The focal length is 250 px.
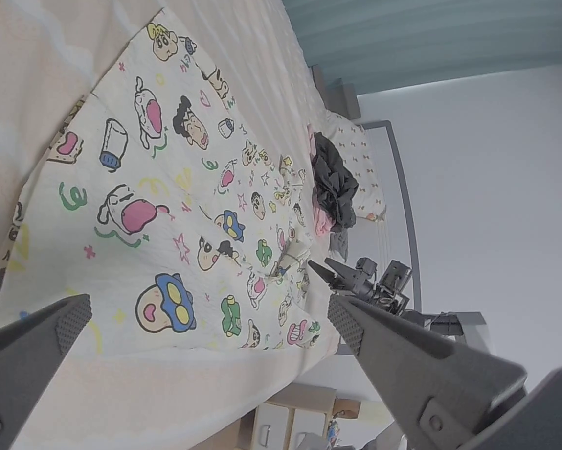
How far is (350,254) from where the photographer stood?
1569 mm

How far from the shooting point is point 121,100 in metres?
0.142

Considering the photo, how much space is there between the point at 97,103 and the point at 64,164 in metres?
0.051

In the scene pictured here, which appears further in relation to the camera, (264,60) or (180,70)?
(264,60)

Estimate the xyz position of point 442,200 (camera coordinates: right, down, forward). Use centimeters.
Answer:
(101.5, -11.5, 151.7)

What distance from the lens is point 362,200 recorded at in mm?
1469

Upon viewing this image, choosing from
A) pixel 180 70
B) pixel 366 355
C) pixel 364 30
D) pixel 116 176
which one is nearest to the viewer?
pixel 366 355

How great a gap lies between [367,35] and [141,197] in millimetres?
1782

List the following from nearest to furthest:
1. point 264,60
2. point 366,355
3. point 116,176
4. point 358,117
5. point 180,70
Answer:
1. point 366,355
2. point 116,176
3. point 180,70
4. point 264,60
5. point 358,117

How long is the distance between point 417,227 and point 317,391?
1.097 m

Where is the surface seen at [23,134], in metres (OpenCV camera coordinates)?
(-0.130, -0.042, 0.081)

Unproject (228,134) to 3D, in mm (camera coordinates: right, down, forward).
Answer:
(-64, -116, 308)

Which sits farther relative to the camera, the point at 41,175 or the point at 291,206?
the point at 291,206

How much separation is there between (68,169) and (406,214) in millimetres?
1691

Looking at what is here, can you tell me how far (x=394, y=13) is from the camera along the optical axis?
1.170m

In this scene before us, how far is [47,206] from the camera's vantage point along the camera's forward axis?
3.49 inches

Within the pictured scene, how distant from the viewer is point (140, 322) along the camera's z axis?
4.97 inches

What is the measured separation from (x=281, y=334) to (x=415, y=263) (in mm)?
1296

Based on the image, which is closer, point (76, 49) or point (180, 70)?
point (76, 49)

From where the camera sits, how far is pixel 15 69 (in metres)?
0.068

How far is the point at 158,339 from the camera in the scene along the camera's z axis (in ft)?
0.455

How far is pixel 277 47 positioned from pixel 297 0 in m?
0.865

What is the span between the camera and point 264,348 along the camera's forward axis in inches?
14.42
